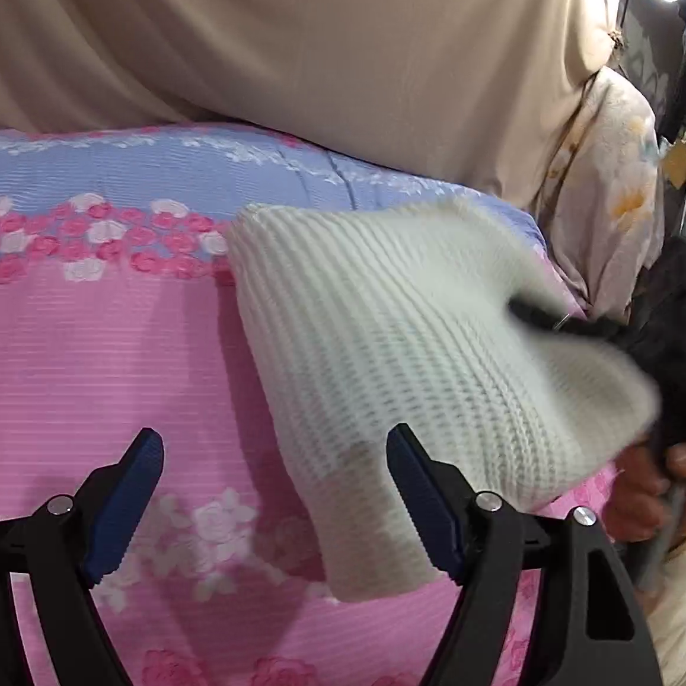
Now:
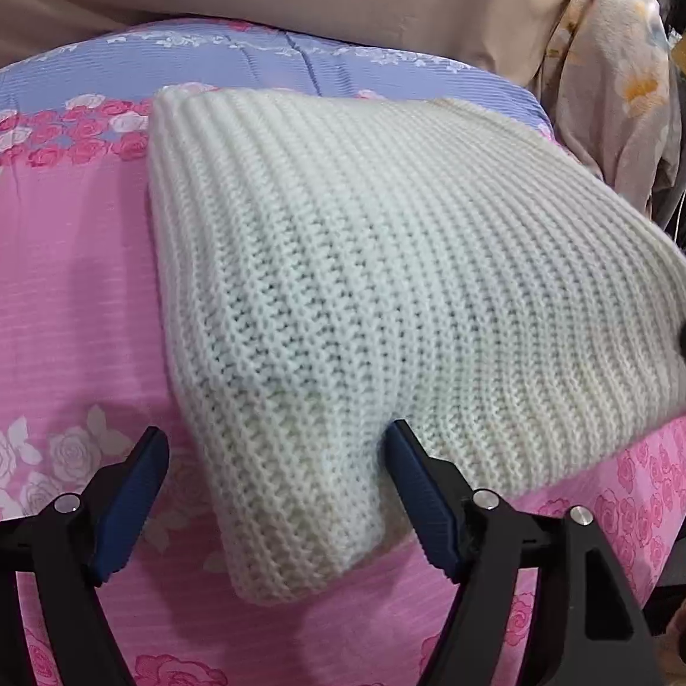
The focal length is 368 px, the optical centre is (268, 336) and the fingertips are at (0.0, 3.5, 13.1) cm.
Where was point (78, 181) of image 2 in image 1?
[182, 295]
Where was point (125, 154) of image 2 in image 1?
[219, 278]
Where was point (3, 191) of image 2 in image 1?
[111, 287]
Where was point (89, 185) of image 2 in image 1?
[191, 300]
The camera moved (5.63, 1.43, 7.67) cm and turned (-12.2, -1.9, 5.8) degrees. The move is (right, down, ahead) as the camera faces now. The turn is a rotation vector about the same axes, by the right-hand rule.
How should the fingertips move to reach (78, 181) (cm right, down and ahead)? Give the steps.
Match in image 1: (182, 295)
Lens distortion: too large to triangulate
Depth ~ 19.5 cm
Right of the camera ~ -12.0 cm
Down from the camera ~ -9.8 cm
Offset = (right, down, depth) - fingertips = (-12.0, -9.8, 19.5) - (0.0, 3.5, 13.1) = (-12.0, -13.3, 6.4) cm
Is that point where the fingertips would close? no
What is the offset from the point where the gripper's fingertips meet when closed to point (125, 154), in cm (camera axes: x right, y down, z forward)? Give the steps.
Match in image 1: (219, 278)
Lens distortion: too large to triangulate
Depth ~ 21.2 cm
Right of the camera ~ -9.6 cm
Down from the camera ~ -12.3 cm
Offset = (right, down, depth) - fingertips = (-9.6, -12.3, 21.2) - (0.0, 3.5, 13.1) = (-9.6, -15.8, 8.1) cm
Is that point where the fingertips would close? no
